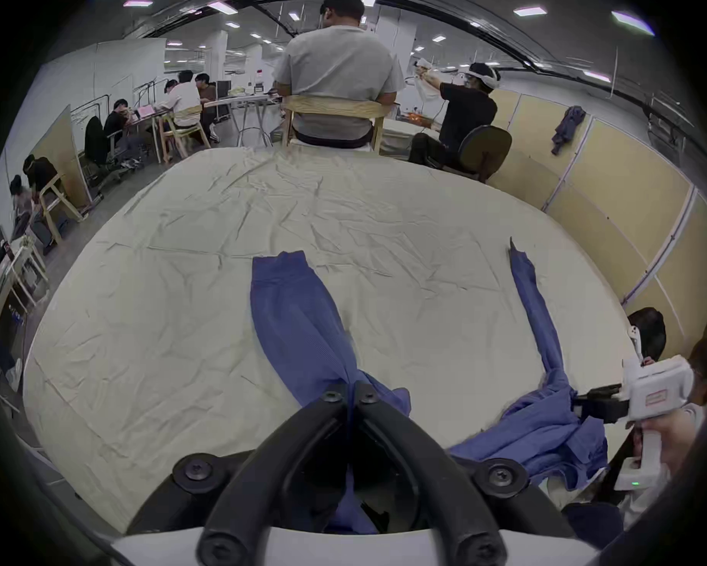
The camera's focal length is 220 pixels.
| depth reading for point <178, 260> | 29.9 centimetres |
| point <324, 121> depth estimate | 84.1 centimetres |
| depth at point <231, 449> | 15.5 centimetres |
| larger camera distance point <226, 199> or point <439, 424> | Point <226, 199> |
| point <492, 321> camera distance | 31.3 centimetres |
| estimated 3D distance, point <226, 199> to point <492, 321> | 60.4 centimetres |
